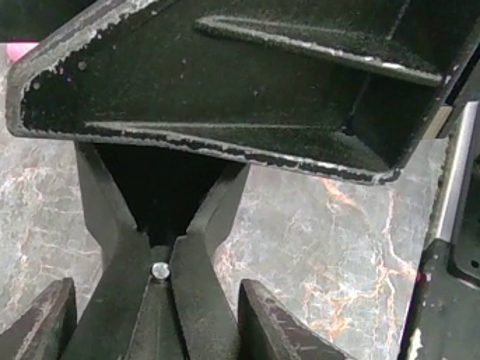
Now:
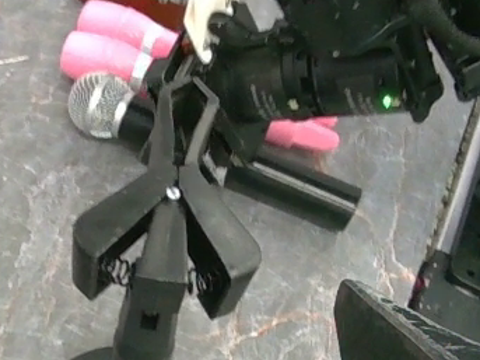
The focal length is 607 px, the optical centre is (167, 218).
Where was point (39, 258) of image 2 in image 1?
[1, 281]
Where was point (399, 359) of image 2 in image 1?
on the gripper
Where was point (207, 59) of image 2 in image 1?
hidden
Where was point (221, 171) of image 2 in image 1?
hidden
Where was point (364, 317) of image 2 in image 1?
on the gripper
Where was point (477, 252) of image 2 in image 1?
out of view
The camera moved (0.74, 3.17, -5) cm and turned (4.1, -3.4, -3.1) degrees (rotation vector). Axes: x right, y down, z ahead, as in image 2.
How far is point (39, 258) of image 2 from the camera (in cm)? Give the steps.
Match in image 1: (1, 281)
Lens distortion: small
Without the rotation = (1, 281) rotated by (-4.1, 3.4, 3.1) degrees = (33, 316)
Disparity in y = 316 − 258 = 58 px
Pixels from centre = 316 − 218 = 98 px
Depth = (focal length × move down − pixels from centre × move ahead) ÷ disparity = (607 × 3.17 − 98 × (-5)) ÷ 58 = (1924.19 − (-490)) ÷ 58 = 2414.19 ÷ 58 = 41.6 cm
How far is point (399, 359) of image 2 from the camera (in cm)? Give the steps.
Match in image 1: it moves with the camera, so can't triangulate
Depth ≈ 10.7 cm
